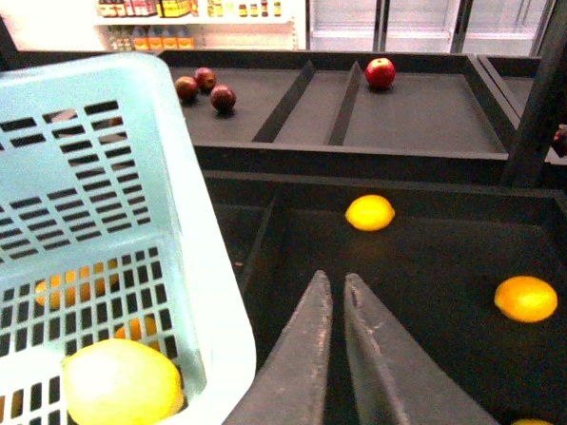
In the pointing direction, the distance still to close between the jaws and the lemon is 9cm.
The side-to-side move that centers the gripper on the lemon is 14cm left.
